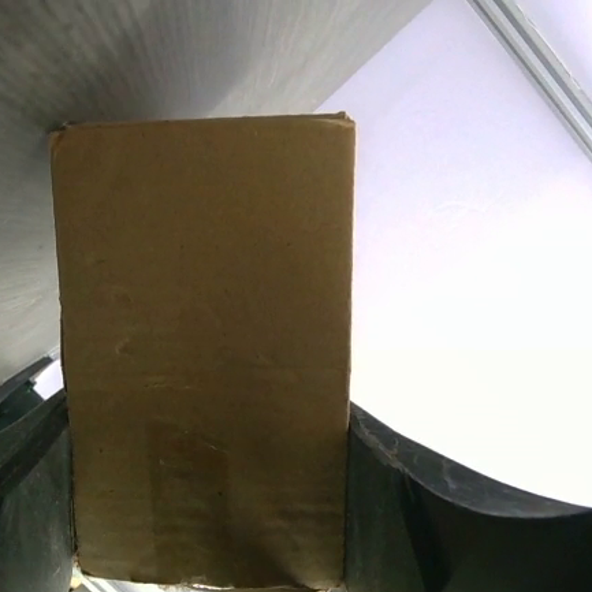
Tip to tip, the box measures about 10 cm.
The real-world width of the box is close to 6 cm.
